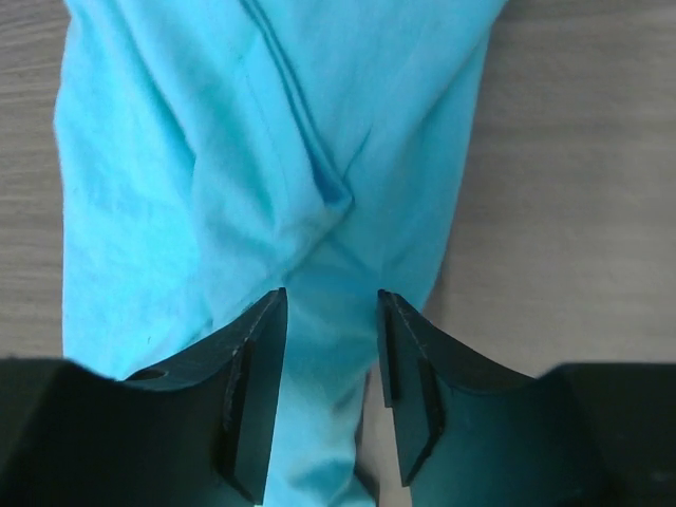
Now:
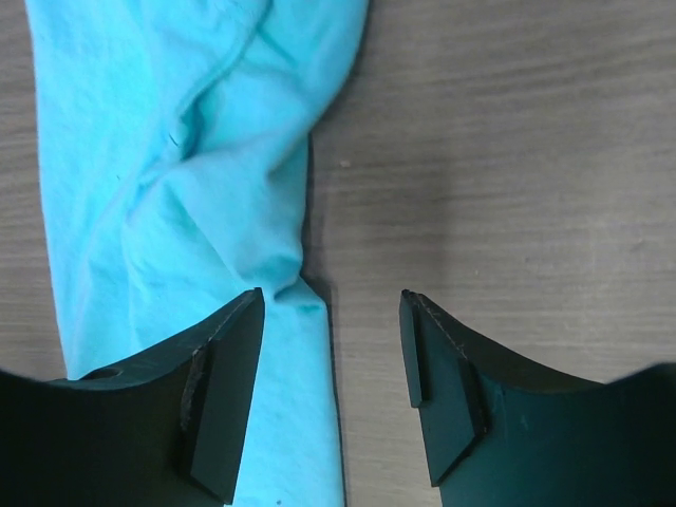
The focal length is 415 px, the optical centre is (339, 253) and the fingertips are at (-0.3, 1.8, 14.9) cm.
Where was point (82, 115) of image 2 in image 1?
[113, 269]
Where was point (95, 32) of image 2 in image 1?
[134, 191]
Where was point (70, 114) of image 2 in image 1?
[99, 265]
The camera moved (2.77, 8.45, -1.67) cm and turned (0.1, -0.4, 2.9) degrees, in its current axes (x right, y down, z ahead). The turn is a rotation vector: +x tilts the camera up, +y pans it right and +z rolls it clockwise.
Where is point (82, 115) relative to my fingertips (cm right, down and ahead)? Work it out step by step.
In image 1: (113, 269)
Lens distortion: small
With the camera's turn undone = (113, 269) rotated by (-0.1, 0.4, -2.9) degrees = (118, 281)
Disparity in y = 281 - 115 = 166 px
Pixels from centre = 281 - 253 = 28 px
Depth = (focal length × move down - pixels from centre × move ahead) / disparity = (415 × 8.45 - 28 × (-1.67)) / 166 = (3506.75 - (-46.76)) / 166 = 3553.51 / 166 = 21.4 cm
Right of the camera ≈ -13.4 cm
Down from the camera ≈ -7.2 cm
From the fingertips = (right, down, depth) - fingertips = (-13.4, -7.2, 21.4) - (-0.3, 1.8, 14.9) = (-13.1, -9.0, 6.5) cm
Would the fingertips close on that exact spot? no
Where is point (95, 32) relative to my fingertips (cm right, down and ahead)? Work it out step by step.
In image 1: (134, 191)
Lens distortion: small
With the camera's turn undone = (134, 191) rotated by (-0.1, 0.4, -2.9) degrees = (135, 202)
Disparity in y = 202 - 32 = 170 px
Pixels from centre = 202 - 253 = -51 px
Depth = (focal length × move down - pixels from centre × move ahead) / disparity = (415 × 8.45 - (-51) × (-1.67)) / 170 = (3506.75 - 85.17) / 170 = 3421.58 / 170 = 20.1 cm
Right of the camera ≈ -12.0 cm
Down from the camera ≈ -10.8 cm
From the fingertips = (right, down, depth) - fingertips = (-12.0, -10.8, 20.1) - (-0.3, 1.8, 14.9) = (-11.7, -12.6, 5.2) cm
Would the fingertips close on that exact spot? no
